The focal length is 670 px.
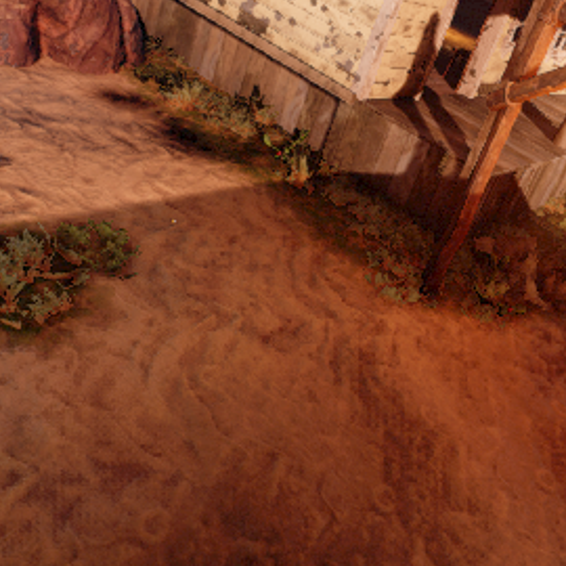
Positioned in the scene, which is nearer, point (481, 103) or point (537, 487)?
point (537, 487)

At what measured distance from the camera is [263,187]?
760cm

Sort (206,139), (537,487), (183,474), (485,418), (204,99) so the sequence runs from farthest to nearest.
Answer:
(204,99) > (206,139) > (485,418) > (537,487) > (183,474)

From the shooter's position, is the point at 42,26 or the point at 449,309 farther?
the point at 42,26

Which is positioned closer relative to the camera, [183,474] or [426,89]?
[183,474]

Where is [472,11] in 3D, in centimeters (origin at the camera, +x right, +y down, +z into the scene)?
(506, -729, 1670)

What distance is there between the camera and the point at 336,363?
543 centimetres

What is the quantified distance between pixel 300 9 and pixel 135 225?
13.1ft

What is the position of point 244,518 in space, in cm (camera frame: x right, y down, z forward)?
(-17, 130, 409)

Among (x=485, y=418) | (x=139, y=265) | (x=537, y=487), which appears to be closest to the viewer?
(x=537, y=487)

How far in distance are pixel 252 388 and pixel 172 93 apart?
528 centimetres

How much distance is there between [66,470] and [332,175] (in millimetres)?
5235

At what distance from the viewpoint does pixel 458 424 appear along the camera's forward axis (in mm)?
5189

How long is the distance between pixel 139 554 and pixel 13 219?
3.12 m

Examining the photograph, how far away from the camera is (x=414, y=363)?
5.67 m

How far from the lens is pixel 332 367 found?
5384 mm

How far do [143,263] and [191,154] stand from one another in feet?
7.78

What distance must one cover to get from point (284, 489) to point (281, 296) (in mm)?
1997

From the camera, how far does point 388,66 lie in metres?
8.13

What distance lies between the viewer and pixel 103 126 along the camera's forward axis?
7.74 m

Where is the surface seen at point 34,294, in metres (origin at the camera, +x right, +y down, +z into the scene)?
(-1.67, 0.04, 5.18)

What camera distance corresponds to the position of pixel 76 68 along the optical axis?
883 cm

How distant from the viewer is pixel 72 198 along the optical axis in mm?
6344
